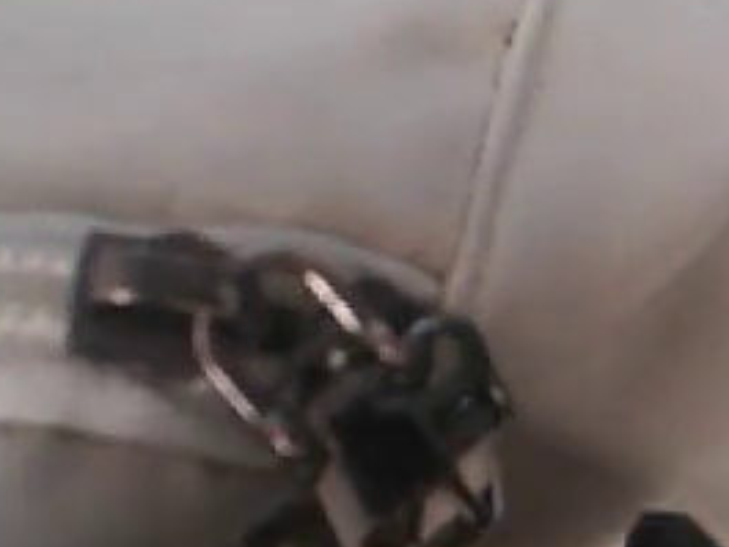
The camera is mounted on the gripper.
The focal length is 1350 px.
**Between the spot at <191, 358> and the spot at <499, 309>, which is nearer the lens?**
spot at <191, 358>

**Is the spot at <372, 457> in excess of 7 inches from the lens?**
No

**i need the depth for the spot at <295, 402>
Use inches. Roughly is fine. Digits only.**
4

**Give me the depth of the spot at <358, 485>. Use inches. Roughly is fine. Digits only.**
4

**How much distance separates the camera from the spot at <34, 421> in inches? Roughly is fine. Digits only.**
3

